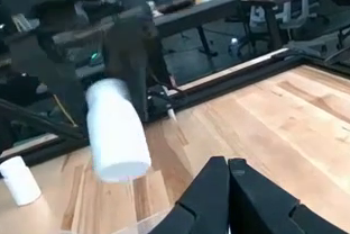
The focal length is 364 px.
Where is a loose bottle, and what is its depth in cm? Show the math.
Position in the image: (19, 179)
Edges: (9, 158), (31, 203)
Apparent size = √((31 − 9)² + (203 − 158)²) = 50 px
Actual size ≈ 8.1 cm
Depth = focal length × actual size / apparent size = 364 × 8.1 / 50 = 59.0 cm
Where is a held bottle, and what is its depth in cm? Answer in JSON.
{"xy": [115, 135], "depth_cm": 24.0}
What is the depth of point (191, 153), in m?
0.570
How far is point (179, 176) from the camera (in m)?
0.516
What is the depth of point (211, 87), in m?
0.831
